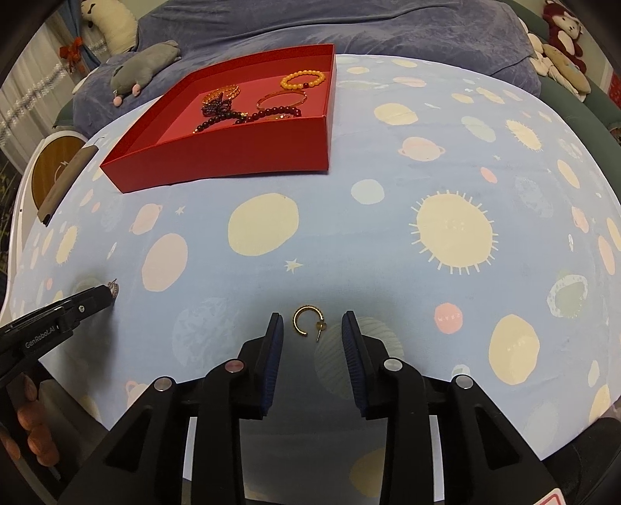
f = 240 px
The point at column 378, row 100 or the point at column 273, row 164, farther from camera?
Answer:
Of the point at column 378, row 100 and the point at column 273, row 164, the more remote from the camera is the point at column 378, row 100.
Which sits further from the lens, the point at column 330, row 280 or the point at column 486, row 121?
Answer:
Between the point at column 486, row 121 and the point at column 330, row 280, the one lying at greater depth is the point at column 486, row 121.
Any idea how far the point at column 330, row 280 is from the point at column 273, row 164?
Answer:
The Euclidean distance from the point at column 330, row 280 to the point at column 273, row 164 measures 9.9 cm.
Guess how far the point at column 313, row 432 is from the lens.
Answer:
The point at column 313, row 432 lies at roughly 10.4 cm from the camera.
